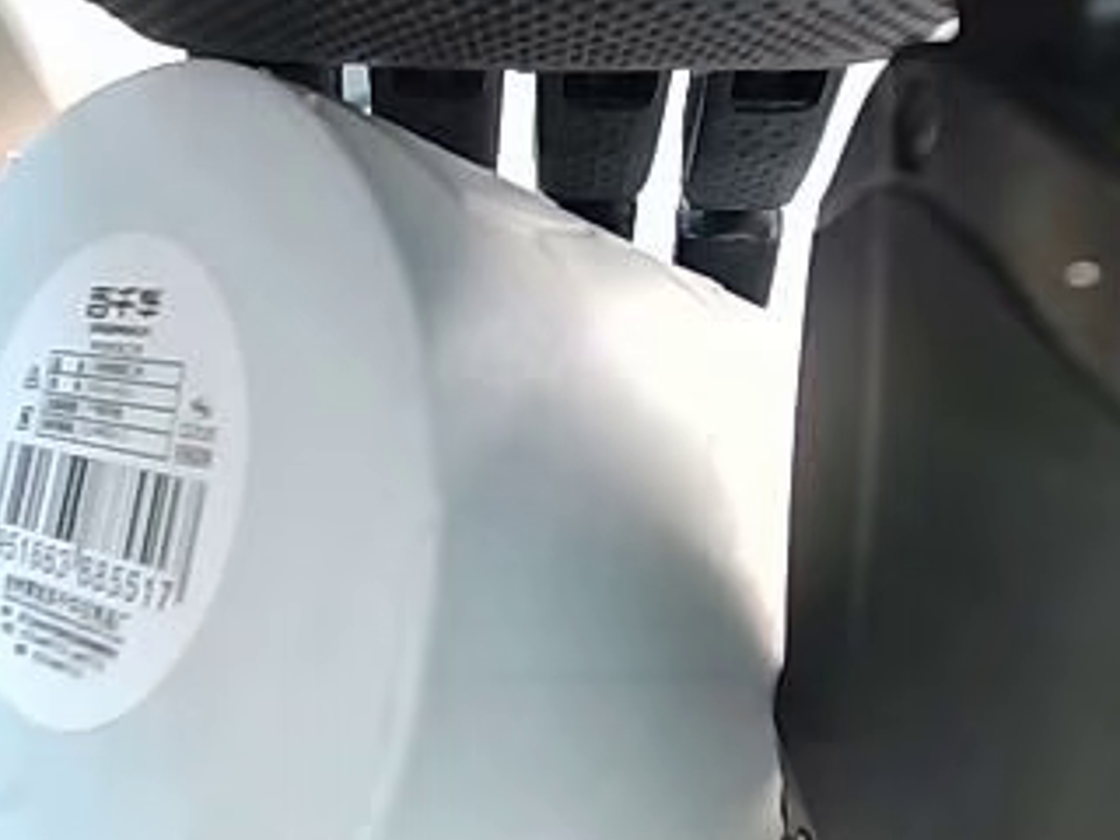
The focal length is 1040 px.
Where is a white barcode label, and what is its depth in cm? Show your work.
Pixel: (106, 470)
Opposite edges: (64, 729), (146, 239)
Span in pixels = √((146 - 64)² + (729 - 239)²) = 497 px
Real span ≈ 3.3 cm
Depth = focal length × real span / span in pixels = 1040 × 3.3 / 497 = 6.9 cm
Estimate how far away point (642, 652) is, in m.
0.066
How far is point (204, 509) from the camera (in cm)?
6.4
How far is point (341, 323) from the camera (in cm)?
6.2
